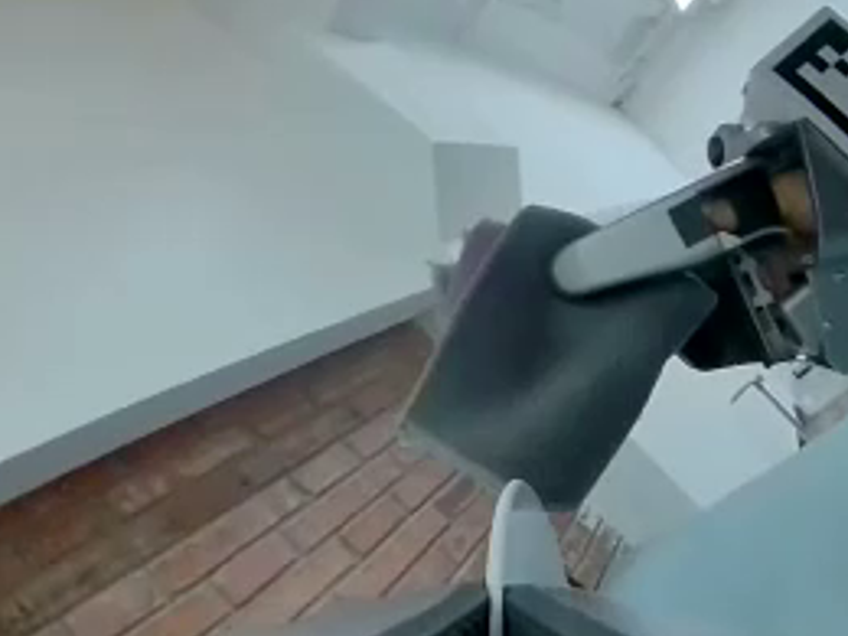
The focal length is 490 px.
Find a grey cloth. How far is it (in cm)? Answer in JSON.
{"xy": [539, 383], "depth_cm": 22.4}
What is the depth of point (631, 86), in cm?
500.2
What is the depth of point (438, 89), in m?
1.22
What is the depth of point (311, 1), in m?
1.12
